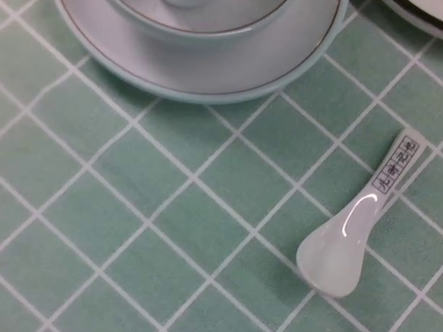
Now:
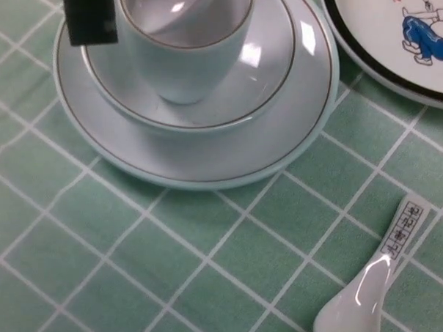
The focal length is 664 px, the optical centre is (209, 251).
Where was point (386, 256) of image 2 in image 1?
[376, 191]
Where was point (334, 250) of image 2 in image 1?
[325, 179]
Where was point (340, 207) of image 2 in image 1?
[335, 136]
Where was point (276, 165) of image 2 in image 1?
[273, 84]
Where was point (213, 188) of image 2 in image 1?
[205, 102]
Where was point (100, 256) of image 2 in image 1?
[81, 163]
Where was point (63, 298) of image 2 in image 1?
[40, 203]
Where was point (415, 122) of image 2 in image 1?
[420, 54]
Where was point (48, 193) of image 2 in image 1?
[30, 91]
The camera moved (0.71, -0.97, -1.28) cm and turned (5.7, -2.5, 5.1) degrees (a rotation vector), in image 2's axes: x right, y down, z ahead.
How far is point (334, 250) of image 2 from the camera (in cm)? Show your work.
In image 1: (325, 179)
Lens distortion: small
With the camera's turn undone = (325, 179) rotated by (-5.7, 2.5, -5.1) degrees = (350, 234)
Parallax in x = 350 - 334 = 16 px
Pixels from centre = 350 - 209 = 141 px
Depth = (focal length · move right - pixels from centre · move ahead) / parallax = (664 · 0.71 - 141 · (-1.28)) / 16 = (471.44 - (-180.48)) / 16 = 651.92 / 16 = 40.7 cm
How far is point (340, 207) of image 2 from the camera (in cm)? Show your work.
In image 1: (335, 136)
Lens distortion: small
With the camera's turn undone = (335, 136) rotated by (-5.7, 2.5, -5.1) degrees = (356, 190)
Parallax in y = 190 - 207 = -17 px
Pixels from centre = 190 - 251 = -61 px
Depth = (focal length · move down - pixels from centre · move ahead) / parallax = (664 · (-0.97) - (-61) · (-1.28)) / (-17) = (-644.08 - 78.08) / (-17) = -722.16 / (-17) = 42.5 cm
